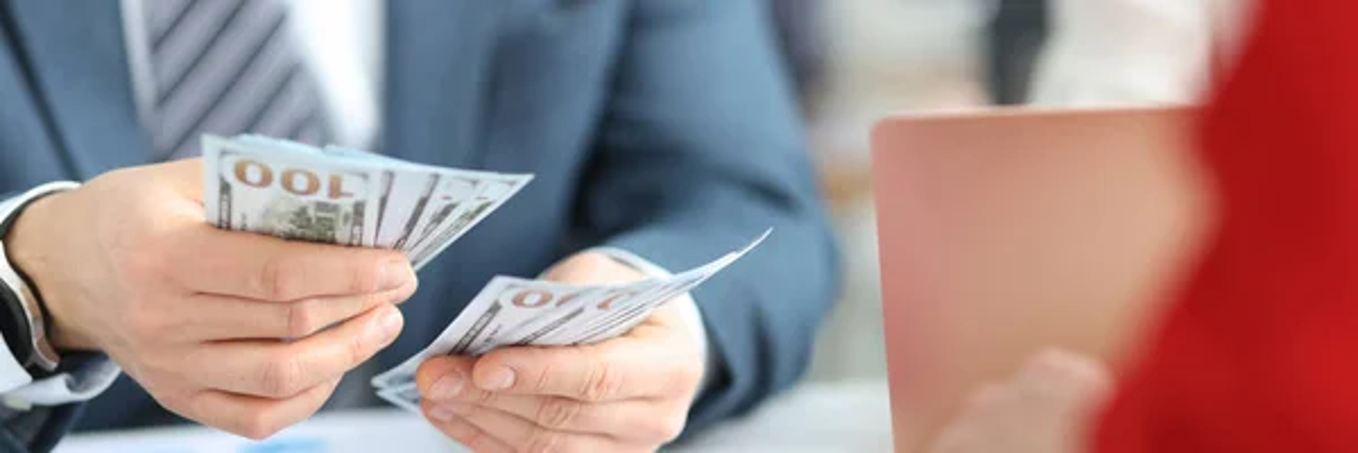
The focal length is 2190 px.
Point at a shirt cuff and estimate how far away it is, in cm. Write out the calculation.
Location: (682, 302)
Endpoints: (616, 248), (716, 370)
Span in pixels = √((716 - 616)² + (370 - 248)²) = 158 px
Physical span ≈ 6.9 cm
Distance from the camera = focal length · physical span / span in pixels = 2190 · 6.9 / 158 = 95.6 cm
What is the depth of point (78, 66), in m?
1.02
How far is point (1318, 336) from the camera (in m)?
0.44
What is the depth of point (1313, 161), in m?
0.43
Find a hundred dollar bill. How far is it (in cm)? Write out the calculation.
Location: (553, 313)
Endpoints: (372, 381), (766, 236)
Span in pixels = √((766 - 372)² + (381 - 236)²) = 420 px
Physical span ≈ 14.5 cm
Distance from the camera = focal length · physical span / span in pixels = 2190 · 14.5 / 420 = 75.6 cm
